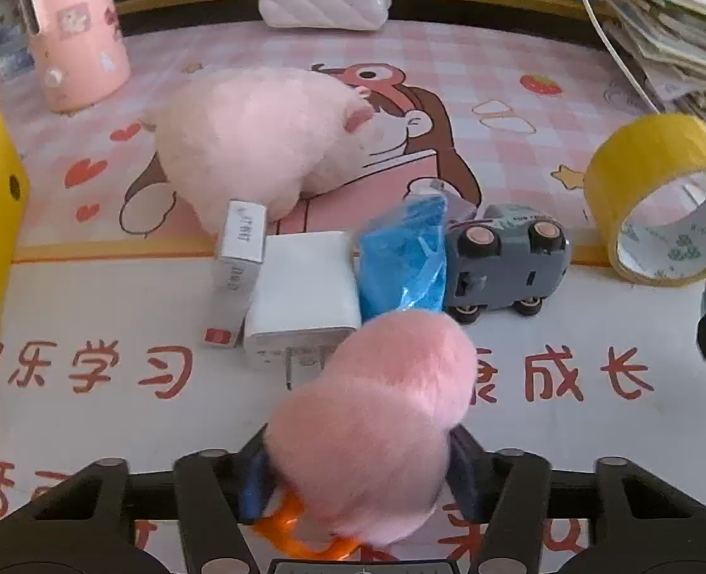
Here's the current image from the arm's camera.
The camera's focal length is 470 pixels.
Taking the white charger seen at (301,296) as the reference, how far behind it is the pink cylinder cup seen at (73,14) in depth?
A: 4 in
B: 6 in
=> A: 4 in
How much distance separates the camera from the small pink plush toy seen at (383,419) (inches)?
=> 4 in
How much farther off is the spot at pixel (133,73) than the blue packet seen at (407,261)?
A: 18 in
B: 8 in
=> B: 8 in
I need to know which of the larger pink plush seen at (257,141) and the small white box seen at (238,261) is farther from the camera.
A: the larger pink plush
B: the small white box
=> A: the larger pink plush
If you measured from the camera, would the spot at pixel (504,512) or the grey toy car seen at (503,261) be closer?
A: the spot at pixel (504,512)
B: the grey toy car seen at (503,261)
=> A: the spot at pixel (504,512)
